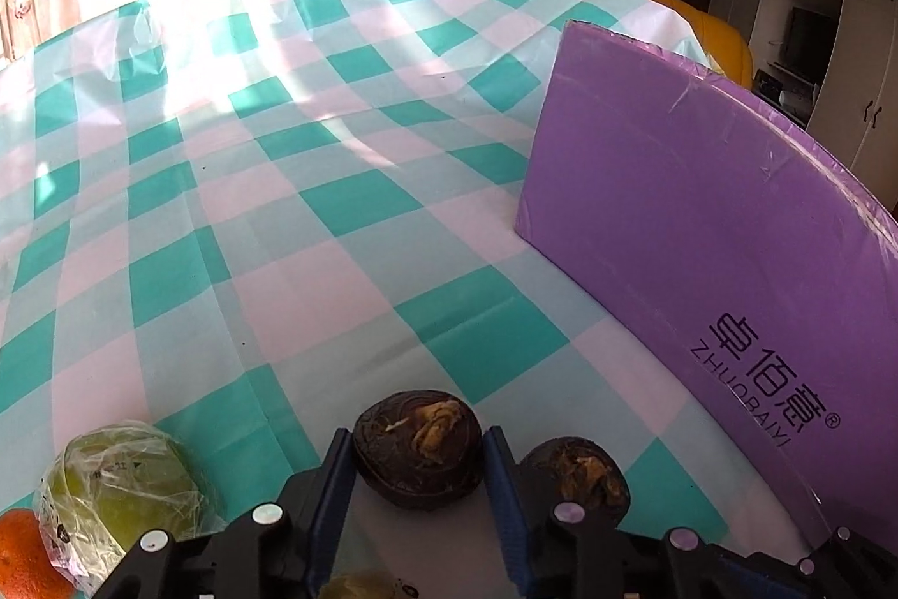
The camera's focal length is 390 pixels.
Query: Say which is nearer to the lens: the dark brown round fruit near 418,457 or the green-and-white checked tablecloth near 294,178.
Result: The dark brown round fruit.
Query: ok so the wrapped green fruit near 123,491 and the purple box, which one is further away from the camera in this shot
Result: The purple box is farther.
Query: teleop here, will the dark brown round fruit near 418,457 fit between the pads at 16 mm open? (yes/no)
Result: No.
